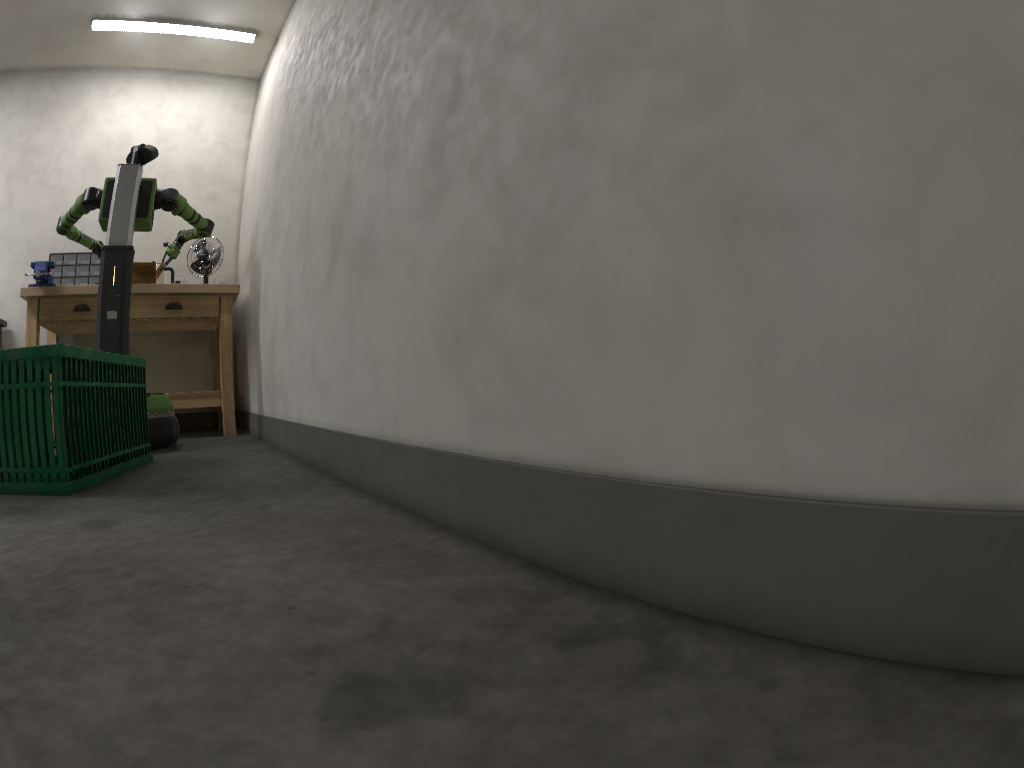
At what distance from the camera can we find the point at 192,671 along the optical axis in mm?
270

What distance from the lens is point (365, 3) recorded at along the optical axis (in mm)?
1003

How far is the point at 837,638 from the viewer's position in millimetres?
264

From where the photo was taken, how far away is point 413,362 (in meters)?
0.757

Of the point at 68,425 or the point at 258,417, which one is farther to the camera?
the point at 258,417

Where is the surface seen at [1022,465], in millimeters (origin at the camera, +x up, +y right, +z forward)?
(-51, 322, 172)

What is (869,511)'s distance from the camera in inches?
10.05

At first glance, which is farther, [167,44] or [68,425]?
[167,44]

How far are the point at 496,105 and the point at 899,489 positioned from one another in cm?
61.9

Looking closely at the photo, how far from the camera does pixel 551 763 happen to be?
0.688 ft

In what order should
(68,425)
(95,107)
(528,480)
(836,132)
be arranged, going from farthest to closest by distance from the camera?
(95,107), (68,425), (528,480), (836,132)

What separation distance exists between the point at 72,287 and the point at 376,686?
8.648ft

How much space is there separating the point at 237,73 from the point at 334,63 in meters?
2.432

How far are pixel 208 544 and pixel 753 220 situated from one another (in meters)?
0.773

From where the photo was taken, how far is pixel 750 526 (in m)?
0.330

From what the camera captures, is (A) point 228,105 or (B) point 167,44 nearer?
(B) point 167,44

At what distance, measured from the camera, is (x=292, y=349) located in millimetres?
1432

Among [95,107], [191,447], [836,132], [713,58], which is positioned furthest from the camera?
[95,107]

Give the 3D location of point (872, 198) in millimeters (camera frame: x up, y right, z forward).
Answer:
(129, 251, 248)

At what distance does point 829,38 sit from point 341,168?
108.2cm

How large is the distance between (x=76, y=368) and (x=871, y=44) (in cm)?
151.3

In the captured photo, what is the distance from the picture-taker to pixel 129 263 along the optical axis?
4.992 feet

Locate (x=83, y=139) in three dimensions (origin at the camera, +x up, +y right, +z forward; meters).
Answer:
(1.640, -2.875, 1.964)
